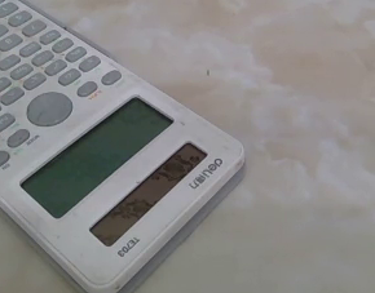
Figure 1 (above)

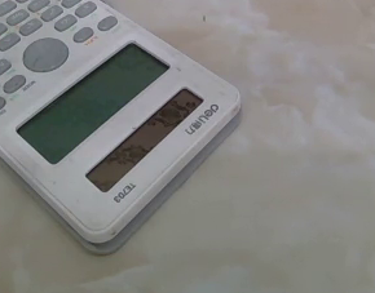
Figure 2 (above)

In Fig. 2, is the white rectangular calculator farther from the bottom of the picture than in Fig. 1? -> yes
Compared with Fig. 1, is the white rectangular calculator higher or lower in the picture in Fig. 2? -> higher
